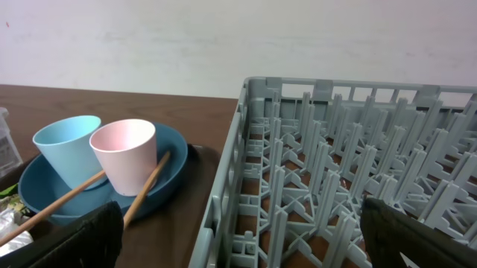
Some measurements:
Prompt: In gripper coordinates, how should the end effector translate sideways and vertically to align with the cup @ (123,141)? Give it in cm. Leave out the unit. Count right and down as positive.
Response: [-15.3, 7.3]

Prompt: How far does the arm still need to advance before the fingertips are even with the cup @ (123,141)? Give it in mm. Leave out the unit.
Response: 216

